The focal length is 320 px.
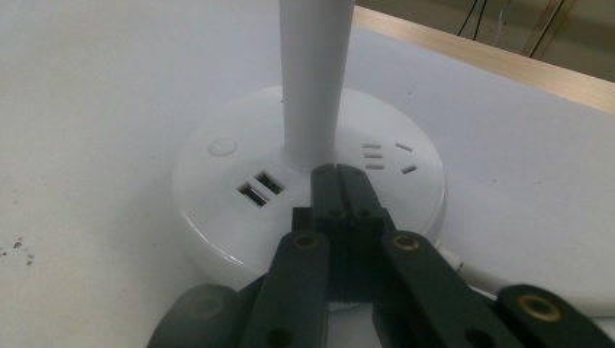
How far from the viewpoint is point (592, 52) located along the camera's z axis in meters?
1.029

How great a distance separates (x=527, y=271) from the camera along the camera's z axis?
0.132 m

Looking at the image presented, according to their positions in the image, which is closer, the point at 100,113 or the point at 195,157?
the point at 195,157

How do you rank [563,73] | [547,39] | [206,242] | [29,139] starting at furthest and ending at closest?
[547,39] → [563,73] → [29,139] → [206,242]

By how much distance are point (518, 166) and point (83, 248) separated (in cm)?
22.1

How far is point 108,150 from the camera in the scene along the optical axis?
0.176m

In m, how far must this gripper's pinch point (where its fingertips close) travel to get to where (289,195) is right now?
0.017

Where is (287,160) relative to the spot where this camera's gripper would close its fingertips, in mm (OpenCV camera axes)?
(-17, -12, 16)

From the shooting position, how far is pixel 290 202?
4.57 inches

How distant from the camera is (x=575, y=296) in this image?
0.124m

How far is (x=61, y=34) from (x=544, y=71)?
1.424 ft

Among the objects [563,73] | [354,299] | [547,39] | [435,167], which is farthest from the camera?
[547,39]

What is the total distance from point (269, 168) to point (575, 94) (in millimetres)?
276

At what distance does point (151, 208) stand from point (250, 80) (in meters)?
0.121

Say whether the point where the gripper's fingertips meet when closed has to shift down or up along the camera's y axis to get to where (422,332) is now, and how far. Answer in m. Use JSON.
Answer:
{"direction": "down", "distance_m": 0.020}

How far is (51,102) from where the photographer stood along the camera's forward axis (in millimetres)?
206

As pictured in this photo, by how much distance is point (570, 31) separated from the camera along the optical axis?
40.71 inches

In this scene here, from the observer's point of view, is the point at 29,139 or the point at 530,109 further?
the point at 530,109

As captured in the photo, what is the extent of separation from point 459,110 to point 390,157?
10.7 centimetres

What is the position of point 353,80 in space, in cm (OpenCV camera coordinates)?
(3.4, -6.9, 23.3)

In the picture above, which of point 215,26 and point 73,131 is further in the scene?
point 215,26

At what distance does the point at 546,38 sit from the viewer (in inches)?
42.62

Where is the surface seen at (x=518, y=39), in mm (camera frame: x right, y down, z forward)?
(763, -483, 1128)

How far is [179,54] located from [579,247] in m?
0.284

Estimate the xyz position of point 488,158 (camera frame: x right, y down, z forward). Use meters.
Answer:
(0.103, -0.008, 0.179)

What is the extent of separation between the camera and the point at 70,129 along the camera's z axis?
187 millimetres

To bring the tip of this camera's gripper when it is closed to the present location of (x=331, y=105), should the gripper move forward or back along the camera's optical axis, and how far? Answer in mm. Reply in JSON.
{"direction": "back", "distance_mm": 18}
